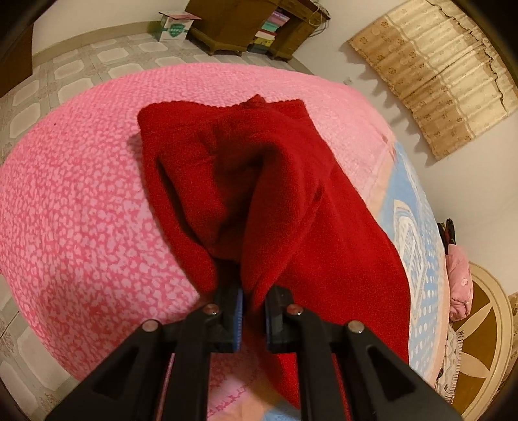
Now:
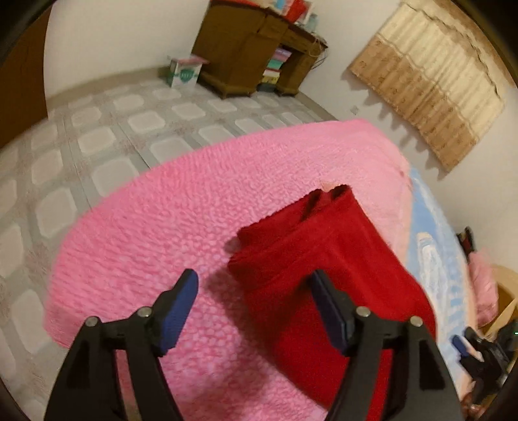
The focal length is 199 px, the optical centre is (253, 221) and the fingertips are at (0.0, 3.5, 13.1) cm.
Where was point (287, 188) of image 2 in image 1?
[225, 100]
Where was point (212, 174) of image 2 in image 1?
[147, 85]
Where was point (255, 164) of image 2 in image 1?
[197, 81]
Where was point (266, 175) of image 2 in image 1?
[205, 88]
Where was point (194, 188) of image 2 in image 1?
[122, 95]
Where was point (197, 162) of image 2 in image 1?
[138, 77]
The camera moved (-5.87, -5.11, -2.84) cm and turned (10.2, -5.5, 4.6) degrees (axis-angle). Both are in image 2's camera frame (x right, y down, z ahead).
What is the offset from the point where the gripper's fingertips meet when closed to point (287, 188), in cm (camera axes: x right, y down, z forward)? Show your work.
In image 1: (225, 100)
Lens distortion: too large to triangulate
Estimated depth ≈ 22.9 cm
Right of the camera ≈ 4.1 cm
Down from the camera ≈ -3.8 cm
Offset = (right, down, depth) − fingertips = (4.1, -3.8, 22.9) − (0.0, 3.5, 13.1) = (4.1, -7.3, 9.8) cm
Between the fingers? no
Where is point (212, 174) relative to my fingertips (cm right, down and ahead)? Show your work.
In image 1: (147, 85)
Lens distortion: too large to triangulate
Estimated depth ≈ 20.4 cm
Right of the camera ≈ -4.3 cm
Down from the camera ≈ -5.0 cm
Offset = (right, down, depth) − fingertips = (-4.3, -5.0, 20.4) − (0.0, 3.5, 13.1) = (-4.3, -8.5, 7.3) cm
Between the fingers? no
